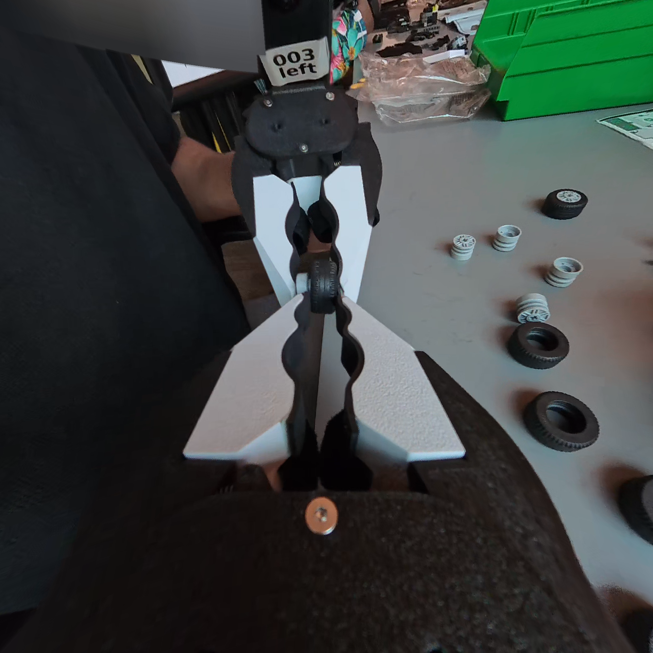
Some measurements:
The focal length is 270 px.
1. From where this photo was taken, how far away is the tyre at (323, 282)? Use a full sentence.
From the viewpoint of this photo, the tyre at (323, 282) is 6 inches away.
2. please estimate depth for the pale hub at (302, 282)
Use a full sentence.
Judging by eye, the pale hub at (302, 282) is 6 inches from the camera.
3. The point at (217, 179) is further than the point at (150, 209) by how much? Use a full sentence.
Along the optical axis, the point at (217, 179) is offset behind the point at (150, 209) by 4 inches.
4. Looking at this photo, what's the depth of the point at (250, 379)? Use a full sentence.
The picture puts the point at (250, 379) at a depth of 3 inches.
